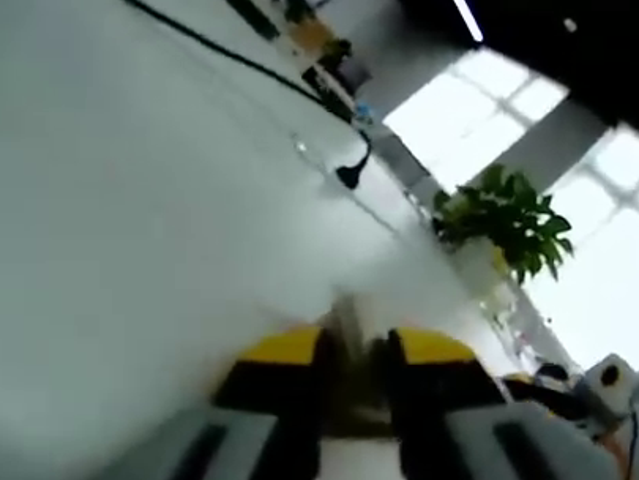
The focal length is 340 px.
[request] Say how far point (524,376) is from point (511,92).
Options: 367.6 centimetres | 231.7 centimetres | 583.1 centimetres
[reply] 367.6 centimetres
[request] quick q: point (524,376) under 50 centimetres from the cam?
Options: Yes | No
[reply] Yes
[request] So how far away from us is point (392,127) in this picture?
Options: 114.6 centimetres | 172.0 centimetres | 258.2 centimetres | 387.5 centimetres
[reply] 387.5 centimetres
